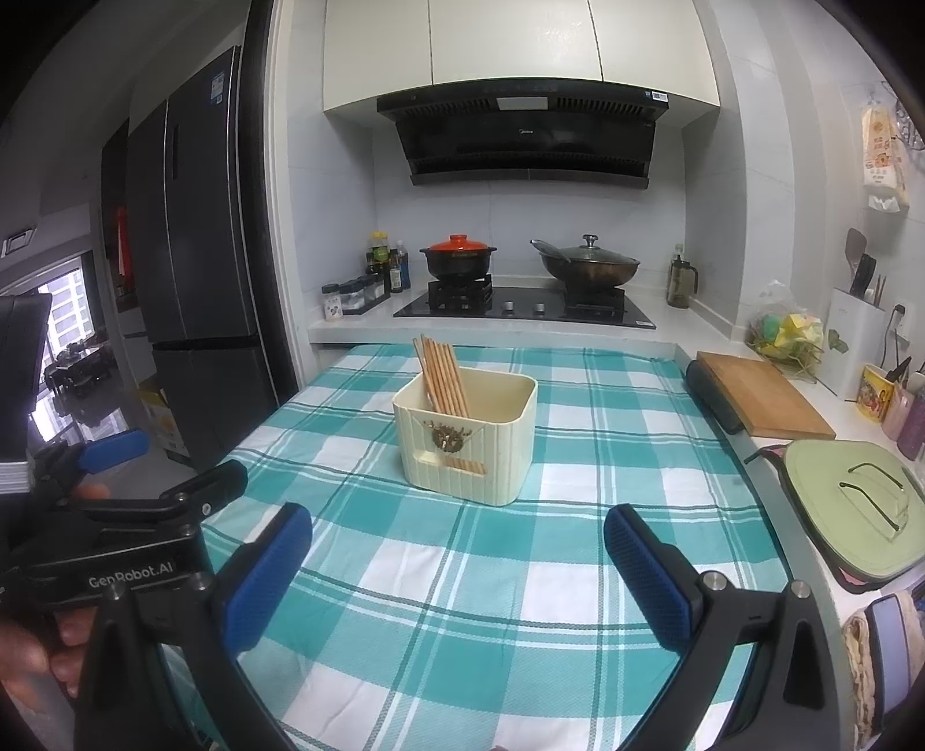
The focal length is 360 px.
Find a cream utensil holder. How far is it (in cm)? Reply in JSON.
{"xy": [492, 439], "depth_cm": 37.6}
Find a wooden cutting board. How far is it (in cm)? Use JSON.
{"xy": [759, 376], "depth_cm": 51.8}
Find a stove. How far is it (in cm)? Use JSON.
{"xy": [477, 298], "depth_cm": 107.7}
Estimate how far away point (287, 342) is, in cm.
93.7
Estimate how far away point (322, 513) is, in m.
0.417
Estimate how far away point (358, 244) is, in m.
1.194
